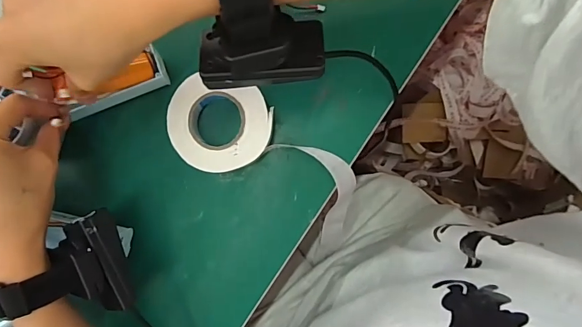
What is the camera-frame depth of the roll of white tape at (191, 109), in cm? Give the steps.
Opposite edges: (166, 123), (273, 123)
Physical size across the view ≈ 8.3 cm
Apparent size = 273 − 166 = 107 px
Focal length ≈ 400 px
Depth = focal length × physical size / apparent size = 400 × 8.3 / 107 = 31.0 cm
